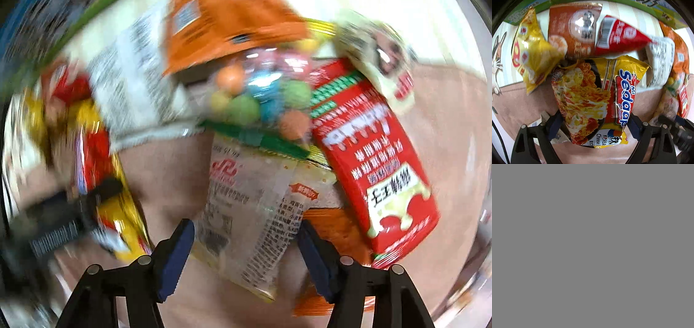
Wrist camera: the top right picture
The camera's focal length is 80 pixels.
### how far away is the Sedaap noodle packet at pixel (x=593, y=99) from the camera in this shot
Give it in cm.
9.4 cm from the camera.

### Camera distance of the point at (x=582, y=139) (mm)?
Close to 106 mm.

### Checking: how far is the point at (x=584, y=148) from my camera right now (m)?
I'd say 0.149 m.

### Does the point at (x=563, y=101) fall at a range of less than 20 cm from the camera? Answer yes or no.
Yes

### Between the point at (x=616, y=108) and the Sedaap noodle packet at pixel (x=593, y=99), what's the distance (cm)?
That's roughly 3.2 cm.

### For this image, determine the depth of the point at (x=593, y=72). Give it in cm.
Around 8.7 cm.

